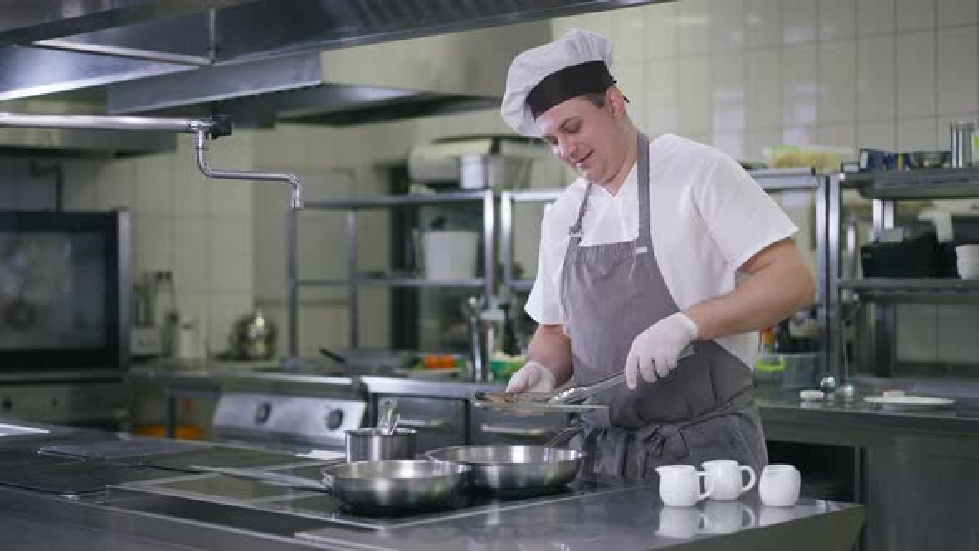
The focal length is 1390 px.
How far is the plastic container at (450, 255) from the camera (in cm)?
623.4
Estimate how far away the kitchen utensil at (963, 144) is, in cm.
455.9
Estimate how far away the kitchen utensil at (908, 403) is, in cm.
433.2
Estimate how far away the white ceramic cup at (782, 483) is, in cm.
235.2
